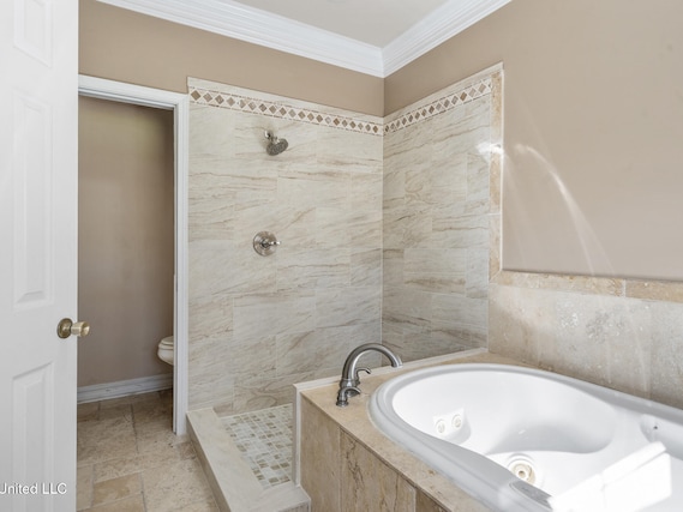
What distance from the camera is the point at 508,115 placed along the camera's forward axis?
2.12 metres

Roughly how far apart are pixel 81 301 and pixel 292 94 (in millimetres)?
2127

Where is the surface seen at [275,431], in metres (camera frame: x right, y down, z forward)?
(-0.38, 1.01, 2.35)

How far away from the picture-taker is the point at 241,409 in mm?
2603

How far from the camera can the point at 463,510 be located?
2.95ft

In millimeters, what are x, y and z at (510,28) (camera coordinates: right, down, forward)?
(884, -1191, 2112)

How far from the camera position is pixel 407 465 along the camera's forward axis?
1.07m

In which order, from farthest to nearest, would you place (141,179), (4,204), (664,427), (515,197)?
1. (141,179)
2. (515,197)
3. (664,427)
4. (4,204)

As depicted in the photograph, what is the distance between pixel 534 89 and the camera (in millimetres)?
1994

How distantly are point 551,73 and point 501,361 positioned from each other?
1.42 m

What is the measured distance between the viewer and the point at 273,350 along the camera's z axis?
2.70 meters

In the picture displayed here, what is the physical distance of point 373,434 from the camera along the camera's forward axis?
49.2 inches

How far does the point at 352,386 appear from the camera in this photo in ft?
5.08

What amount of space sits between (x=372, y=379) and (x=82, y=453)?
1.63 metres

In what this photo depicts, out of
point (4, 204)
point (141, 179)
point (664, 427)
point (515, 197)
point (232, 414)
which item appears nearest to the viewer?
point (4, 204)

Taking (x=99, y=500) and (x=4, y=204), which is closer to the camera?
(x=4, y=204)

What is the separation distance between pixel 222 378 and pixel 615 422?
6.69 feet

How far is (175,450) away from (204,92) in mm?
2051

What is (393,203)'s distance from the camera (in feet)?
9.77

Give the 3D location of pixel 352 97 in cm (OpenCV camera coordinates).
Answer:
(8, -116, 297)

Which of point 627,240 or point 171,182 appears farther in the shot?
point 171,182

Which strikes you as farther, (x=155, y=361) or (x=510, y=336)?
(x=155, y=361)

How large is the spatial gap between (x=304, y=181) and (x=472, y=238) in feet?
3.86
